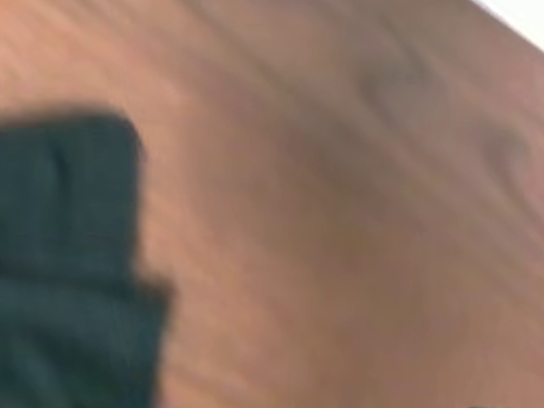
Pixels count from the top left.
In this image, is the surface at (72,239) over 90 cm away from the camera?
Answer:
no
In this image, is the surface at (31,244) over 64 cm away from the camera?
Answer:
no
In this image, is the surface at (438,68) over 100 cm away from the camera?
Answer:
no
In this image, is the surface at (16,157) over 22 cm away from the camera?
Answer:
yes
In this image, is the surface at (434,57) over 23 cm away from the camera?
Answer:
yes
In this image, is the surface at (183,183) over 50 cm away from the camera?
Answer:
no
